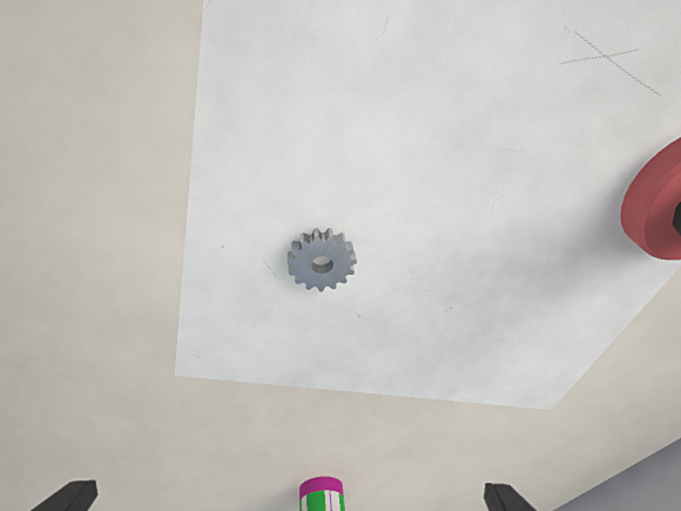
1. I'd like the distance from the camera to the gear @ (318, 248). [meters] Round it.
Its depth is about 0.27 meters.
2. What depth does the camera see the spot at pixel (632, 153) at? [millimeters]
The depth is 267 millimeters.
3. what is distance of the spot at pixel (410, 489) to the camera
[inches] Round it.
About 20 inches.
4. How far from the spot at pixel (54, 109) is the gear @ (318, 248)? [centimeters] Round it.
16 centimeters
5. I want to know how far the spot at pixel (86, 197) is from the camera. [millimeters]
About 250 millimeters from the camera.
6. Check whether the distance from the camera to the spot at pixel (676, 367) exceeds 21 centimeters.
Yes
